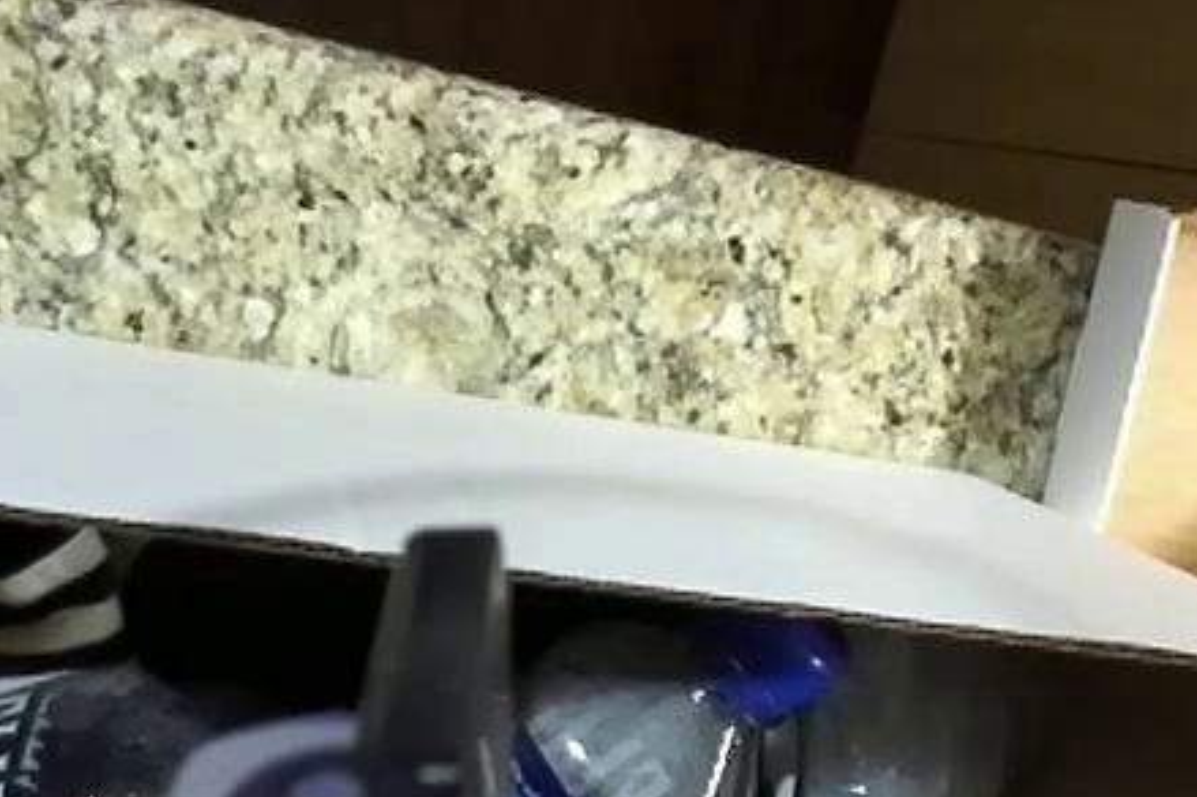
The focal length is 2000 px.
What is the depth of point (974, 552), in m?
0.50
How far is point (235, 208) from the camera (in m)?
0.60
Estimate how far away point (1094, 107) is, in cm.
103.3
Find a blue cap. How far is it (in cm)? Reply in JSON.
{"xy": [764, 680], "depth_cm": 45.7}
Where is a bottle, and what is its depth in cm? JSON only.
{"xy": [655, 702], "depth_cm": 46.6}
